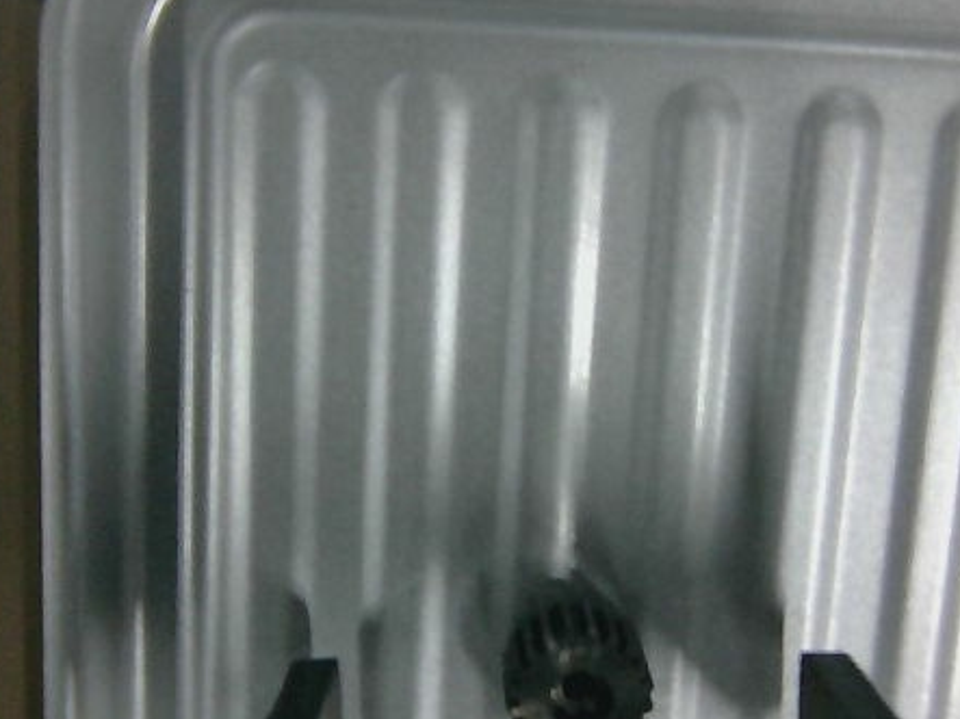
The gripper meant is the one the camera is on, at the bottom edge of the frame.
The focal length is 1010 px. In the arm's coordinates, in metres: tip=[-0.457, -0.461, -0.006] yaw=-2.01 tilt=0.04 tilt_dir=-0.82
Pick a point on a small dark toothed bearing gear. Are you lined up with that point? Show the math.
Small dark toothed bearing gear: pixel (577, 678)
Where the gripper would land: (566, 700)
Offset right in the picture: about 0.001 m
Offset up in the picture: about 0.008 m
Picture right, in the arm's axes = (cos(yaw), sin(yaw)) = (cos(-2.01), sin(-2.01)) = (-0.425, -0.905)
Picture up, in the arm's axes = (-sin(yaw), cos(yaw)) = (0.905, -0.425)
Move = offset right * picture right + offset up * picture up = 0.001 * (-0.425, -0.905) + 0.008 * (0.905, -0.425) = (0.007, -0.004) m
Target = tip + move = (-0.457, -0.461) + (0.007, -0.004) = (-0.450, -0.465) m
Distance to move = sqrt(0.007^2 + (-0.004)^2) = 0.008 m
Lined up (within 0.02 m)? 0.008 < 0.02, so yes
